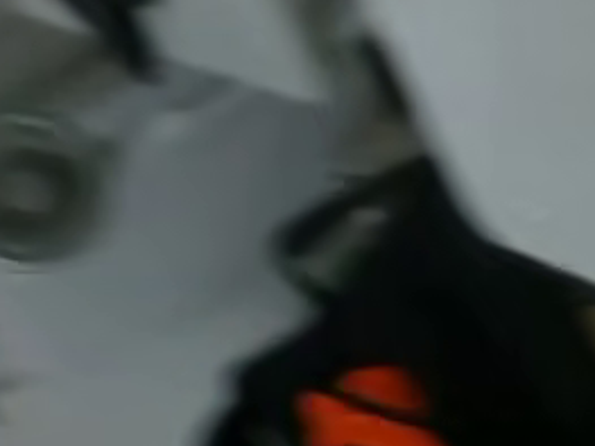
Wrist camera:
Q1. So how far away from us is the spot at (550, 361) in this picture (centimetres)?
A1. 165.3 cm.

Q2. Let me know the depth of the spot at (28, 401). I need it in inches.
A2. 145.9 in.

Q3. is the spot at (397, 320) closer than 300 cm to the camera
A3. Yes.

